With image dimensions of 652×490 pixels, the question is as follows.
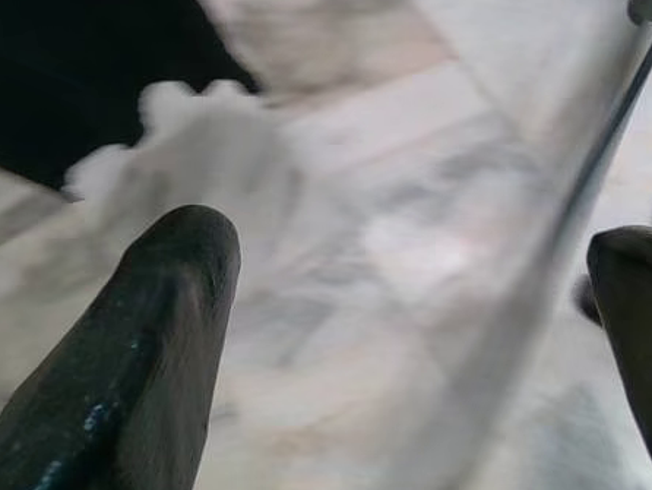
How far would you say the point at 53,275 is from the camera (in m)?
0.978

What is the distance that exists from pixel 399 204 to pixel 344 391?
0.917 feet

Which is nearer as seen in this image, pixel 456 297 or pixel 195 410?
pixel 195 410

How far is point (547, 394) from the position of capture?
0.761 m

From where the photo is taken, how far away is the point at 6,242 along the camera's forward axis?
102.5cm

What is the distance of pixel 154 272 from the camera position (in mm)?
74

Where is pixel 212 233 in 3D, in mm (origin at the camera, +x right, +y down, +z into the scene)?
(-17, -2, 91)

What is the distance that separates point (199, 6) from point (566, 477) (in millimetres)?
718

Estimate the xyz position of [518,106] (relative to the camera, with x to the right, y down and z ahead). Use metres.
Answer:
(0.295, -0.212, 0.881)

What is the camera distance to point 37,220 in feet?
3.358

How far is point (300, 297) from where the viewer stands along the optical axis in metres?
0.875

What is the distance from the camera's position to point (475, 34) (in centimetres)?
93.6

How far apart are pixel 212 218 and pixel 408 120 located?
2.795ft

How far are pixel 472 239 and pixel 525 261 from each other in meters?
0.079

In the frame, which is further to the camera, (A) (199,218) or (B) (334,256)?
(B) (334,256)

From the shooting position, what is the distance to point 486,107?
892 mm

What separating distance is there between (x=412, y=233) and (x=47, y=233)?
602 millimetres

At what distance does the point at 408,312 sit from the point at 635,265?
0.758 metres

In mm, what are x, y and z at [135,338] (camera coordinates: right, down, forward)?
(-20, 10, 64)

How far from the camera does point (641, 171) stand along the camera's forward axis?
2.663ft

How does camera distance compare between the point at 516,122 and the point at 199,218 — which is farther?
the point at 516,122
